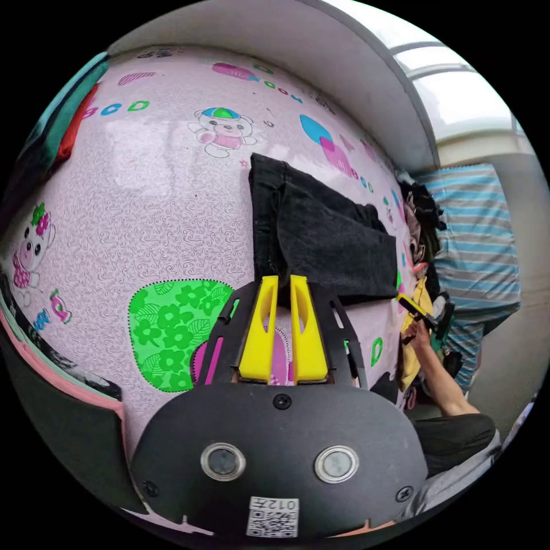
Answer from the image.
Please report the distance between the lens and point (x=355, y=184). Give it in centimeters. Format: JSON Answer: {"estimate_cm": 44.5}
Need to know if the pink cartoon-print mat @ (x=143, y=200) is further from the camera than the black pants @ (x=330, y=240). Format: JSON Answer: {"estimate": false}
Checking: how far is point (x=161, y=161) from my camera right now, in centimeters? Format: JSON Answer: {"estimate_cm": 15.8}
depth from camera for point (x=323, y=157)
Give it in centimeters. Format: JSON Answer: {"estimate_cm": 36.3}
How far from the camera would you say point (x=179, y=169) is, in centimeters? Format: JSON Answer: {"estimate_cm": 17.3}
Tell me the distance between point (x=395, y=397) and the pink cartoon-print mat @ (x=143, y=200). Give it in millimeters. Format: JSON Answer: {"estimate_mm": 734}
